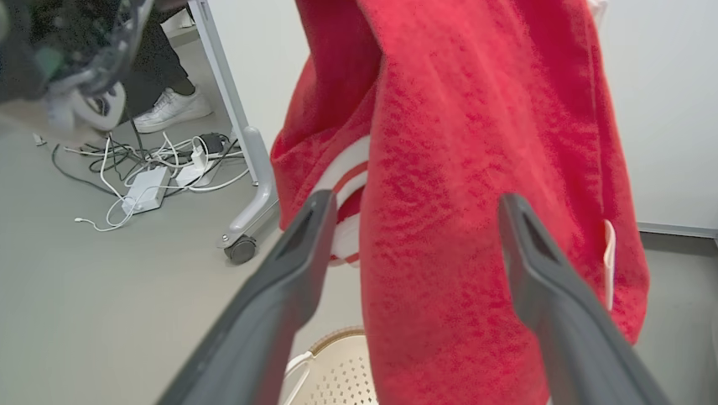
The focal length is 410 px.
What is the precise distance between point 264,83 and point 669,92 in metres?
0.74

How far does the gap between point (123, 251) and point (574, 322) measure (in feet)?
3.89

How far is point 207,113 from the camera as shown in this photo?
179.5 centimetres

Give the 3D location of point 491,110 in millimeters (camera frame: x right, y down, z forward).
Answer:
(37, -26, 111)

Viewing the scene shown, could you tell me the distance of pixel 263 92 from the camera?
0.88 meters

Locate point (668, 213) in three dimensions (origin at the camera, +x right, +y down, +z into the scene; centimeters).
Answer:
(55.1, 2.1, 65.8)

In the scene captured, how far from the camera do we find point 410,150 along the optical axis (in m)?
0.10

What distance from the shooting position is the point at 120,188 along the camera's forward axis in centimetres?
133.5

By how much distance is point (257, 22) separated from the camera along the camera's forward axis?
2.588 feet

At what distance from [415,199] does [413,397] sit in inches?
2.65

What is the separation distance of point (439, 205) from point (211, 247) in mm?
991

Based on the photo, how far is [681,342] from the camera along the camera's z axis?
573mm

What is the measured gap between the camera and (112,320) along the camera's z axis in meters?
0.89

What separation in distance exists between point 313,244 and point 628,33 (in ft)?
2.11

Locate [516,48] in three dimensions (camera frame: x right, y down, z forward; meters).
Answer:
(0.050, -0.050, 0.125)

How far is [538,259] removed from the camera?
0.08 m

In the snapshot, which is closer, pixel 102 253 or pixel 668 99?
pixel 668 99

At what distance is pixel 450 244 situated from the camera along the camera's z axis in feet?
0.38

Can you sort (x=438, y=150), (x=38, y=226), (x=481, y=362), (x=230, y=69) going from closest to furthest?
(x=438, y=150)
(x=481, y=362)
(x=230, y=69)
(x=38, y=226)

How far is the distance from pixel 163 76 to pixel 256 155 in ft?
3.12

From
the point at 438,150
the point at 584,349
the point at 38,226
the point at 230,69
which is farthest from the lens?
the point at 38,226

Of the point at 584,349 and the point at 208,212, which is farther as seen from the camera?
the point at 208,212

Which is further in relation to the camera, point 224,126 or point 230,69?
point 224,126
